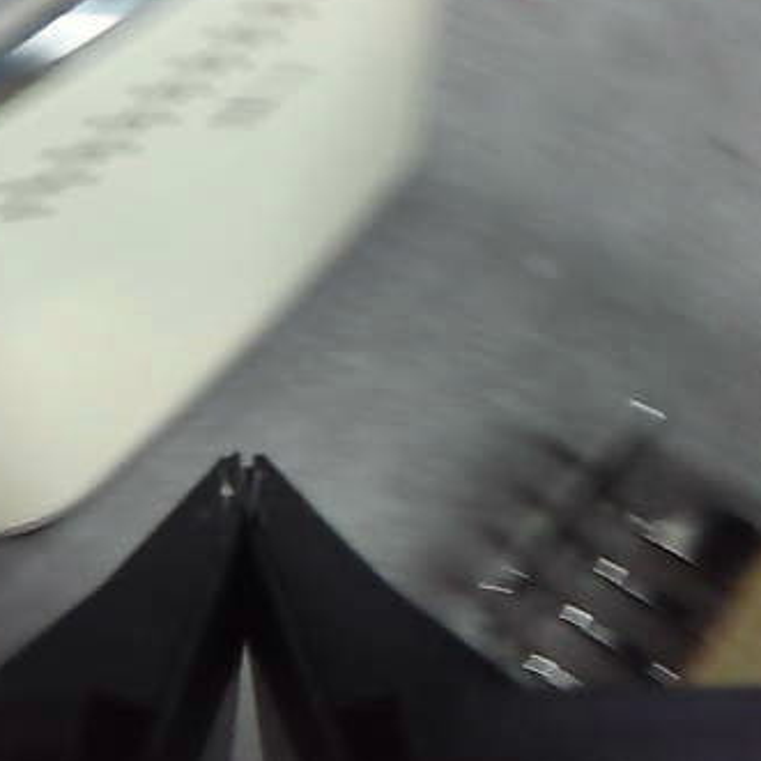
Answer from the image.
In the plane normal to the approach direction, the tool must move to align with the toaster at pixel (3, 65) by 0.05 metres to the left and 0.04 metres up.
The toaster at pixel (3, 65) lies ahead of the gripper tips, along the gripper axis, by 0.11 metres.
